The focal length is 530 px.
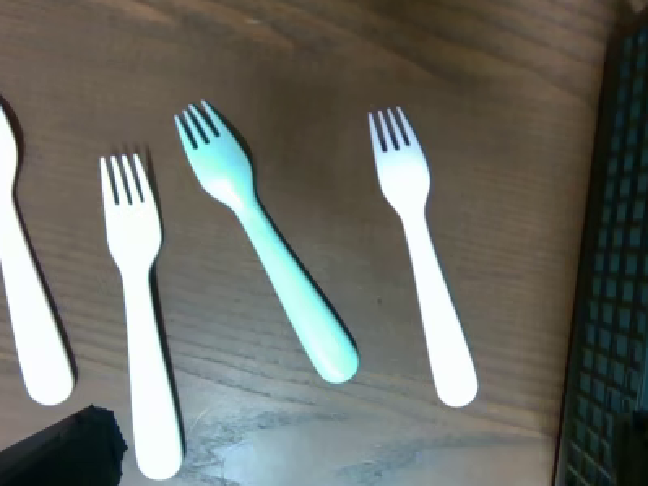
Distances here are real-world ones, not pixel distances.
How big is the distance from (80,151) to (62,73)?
40 millimetres

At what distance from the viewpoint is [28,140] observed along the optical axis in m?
0.273

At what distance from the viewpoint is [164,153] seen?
273 mm

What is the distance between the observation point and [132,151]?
0.273 m

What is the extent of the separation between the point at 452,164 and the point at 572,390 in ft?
0.440

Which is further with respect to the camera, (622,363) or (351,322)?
(351,322)

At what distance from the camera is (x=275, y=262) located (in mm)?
272

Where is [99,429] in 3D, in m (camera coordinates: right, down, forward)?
(-0.038, 0.032, 0.093)

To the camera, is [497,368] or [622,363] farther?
[497,368]

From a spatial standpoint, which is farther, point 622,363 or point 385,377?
point 385,377

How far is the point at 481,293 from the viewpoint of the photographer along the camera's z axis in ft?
0.903

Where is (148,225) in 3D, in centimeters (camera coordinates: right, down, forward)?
(-8.7, -0.9, 27.0)

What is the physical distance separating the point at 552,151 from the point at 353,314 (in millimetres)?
138

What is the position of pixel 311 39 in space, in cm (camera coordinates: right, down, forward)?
(-0.6, -10.5, 27.5)

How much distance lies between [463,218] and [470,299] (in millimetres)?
43

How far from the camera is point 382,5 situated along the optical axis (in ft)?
0.906

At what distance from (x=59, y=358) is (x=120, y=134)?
116 mm

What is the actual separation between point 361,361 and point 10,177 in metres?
0.197

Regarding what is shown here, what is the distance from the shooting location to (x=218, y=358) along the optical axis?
0.895 feet

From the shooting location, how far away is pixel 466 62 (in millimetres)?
276

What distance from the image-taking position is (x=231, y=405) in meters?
0.273
